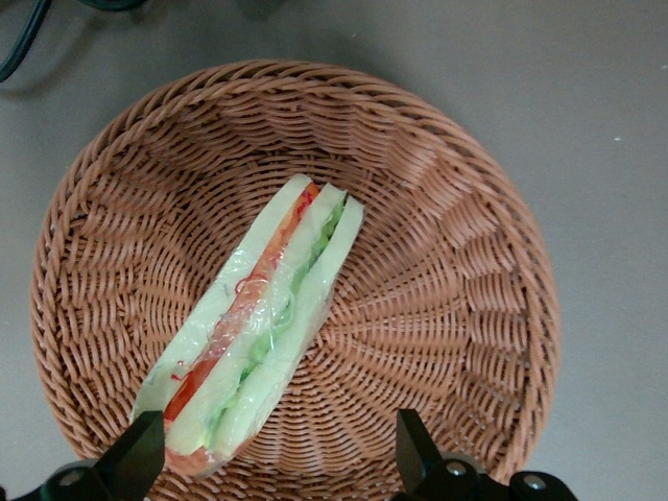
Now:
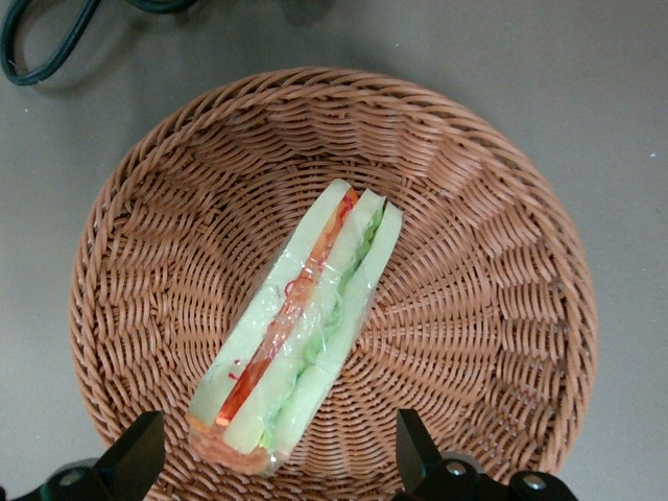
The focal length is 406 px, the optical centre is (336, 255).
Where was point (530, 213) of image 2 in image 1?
[487, 202]
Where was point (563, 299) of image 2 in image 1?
[523, 288]
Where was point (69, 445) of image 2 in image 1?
[45, 449]
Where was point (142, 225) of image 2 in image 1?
[102, 227]
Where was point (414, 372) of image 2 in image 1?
[382, 366]
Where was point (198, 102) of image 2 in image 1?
[148, 99]
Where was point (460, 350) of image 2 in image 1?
[428, 343]
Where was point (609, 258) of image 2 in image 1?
[577, 245]
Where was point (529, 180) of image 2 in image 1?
[483, 167]
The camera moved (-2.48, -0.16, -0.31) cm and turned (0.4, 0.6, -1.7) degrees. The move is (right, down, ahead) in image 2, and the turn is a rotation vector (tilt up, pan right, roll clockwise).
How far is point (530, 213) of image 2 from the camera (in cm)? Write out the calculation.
In image 1: (487, 202)
Lens distortion: small
With the camera's turn undone = (487, 202) rotated by (-0.4, -0.6, 1.7) degrees = (484, 209)
Shift in x = 484 - 530 = -46 px
Pixels from centre = 484 - 336 = 148 px
Depth = (focal length * move right - pixels from centre * move ahead) / shift = (406 * (-2.48) - 148 * (-0.31)) / (-46) = (-1006.88 - (-45.88)) / (-46) = -961 / (-46) = 20.9 cm
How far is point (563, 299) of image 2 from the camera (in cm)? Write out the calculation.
In image 1: (523, 288)
Lens distortion: small
With the camera's turn undone = (523, 288) rotated by (-0.4, -0.6, 1.7) degrees = (517, 296)
Shift in x = 517 - 563 = -46 px
Pixels from centre = 517 - 336 = 181 px
Depth = (focal length * move right - pixels from centre * move ahead) / shift = (406 * (-2.48) - 181 * (-0.31)) / (-46) = (-1006.88 - (-56.11)) / (-46) = -950.77 / (-46) = 20.7 cm
